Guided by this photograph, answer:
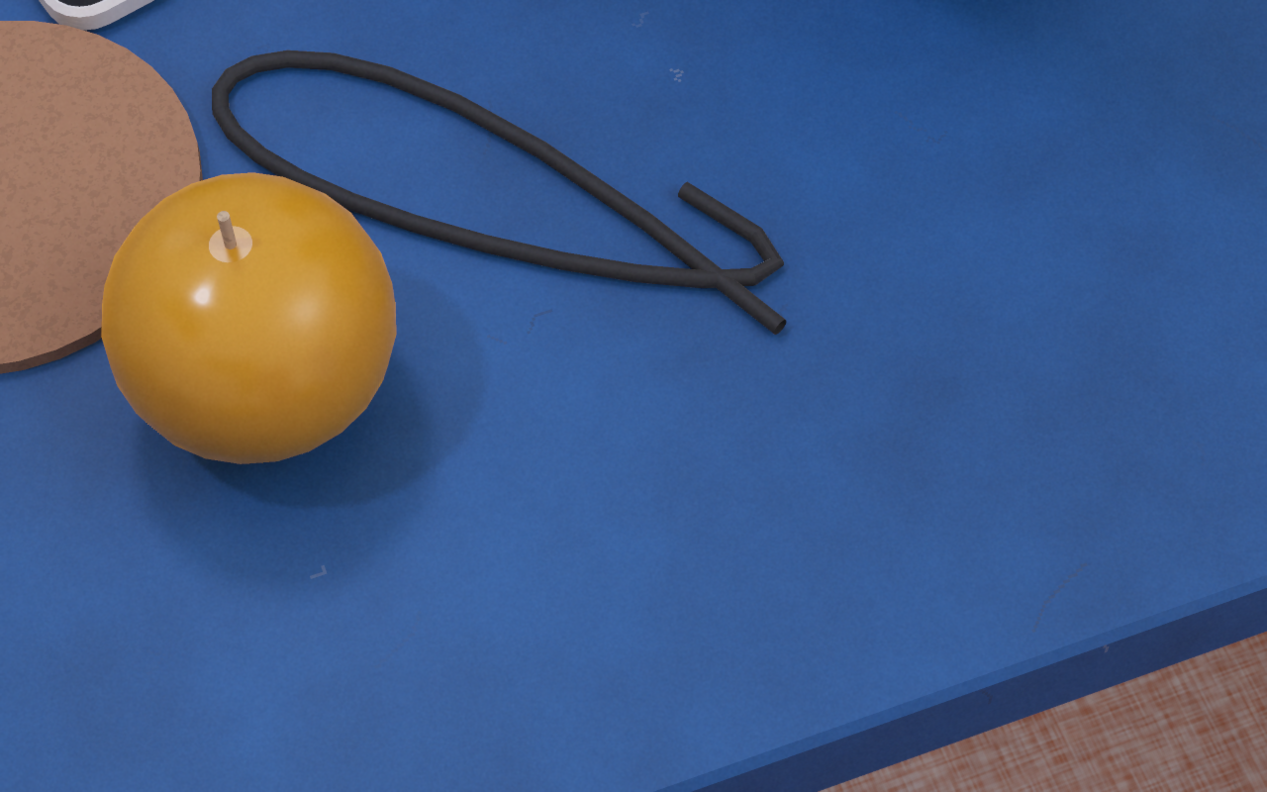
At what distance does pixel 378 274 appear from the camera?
0.544 meters

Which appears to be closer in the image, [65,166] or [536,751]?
[536,751]

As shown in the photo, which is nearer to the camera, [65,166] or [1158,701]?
[65,166]

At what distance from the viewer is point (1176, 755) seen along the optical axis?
1.499 meters

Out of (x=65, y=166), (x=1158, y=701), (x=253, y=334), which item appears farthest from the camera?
(x=1158, y=701)

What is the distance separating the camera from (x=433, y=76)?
621 millimetres

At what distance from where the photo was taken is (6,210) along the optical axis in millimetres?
598

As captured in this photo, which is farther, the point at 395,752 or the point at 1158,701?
the point at 1158,701

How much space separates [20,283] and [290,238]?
89mm

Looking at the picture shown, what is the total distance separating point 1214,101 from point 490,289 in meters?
0.178

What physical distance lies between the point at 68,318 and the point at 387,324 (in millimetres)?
84

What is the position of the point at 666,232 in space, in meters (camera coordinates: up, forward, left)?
(0.037, 0.592, -0.008)

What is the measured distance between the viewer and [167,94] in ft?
2.014

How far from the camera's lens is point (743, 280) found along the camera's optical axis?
58.7 centimetres

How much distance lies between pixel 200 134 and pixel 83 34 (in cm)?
4.0

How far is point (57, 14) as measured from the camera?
2.049 feet

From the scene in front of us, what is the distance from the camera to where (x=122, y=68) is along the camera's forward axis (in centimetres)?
61.8

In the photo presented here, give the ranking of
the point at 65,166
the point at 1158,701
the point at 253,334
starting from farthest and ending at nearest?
the point at 1158,701
the point at 65,166
the point at 253,334

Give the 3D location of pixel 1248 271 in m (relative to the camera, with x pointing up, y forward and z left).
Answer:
(0.028, 0.590, -0.140)

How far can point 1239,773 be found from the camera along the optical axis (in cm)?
149.3

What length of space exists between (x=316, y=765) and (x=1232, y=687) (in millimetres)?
1076

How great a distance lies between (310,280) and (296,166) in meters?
0.082

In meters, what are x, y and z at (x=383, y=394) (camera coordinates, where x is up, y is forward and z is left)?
(0.000, 0.576, 0.056)
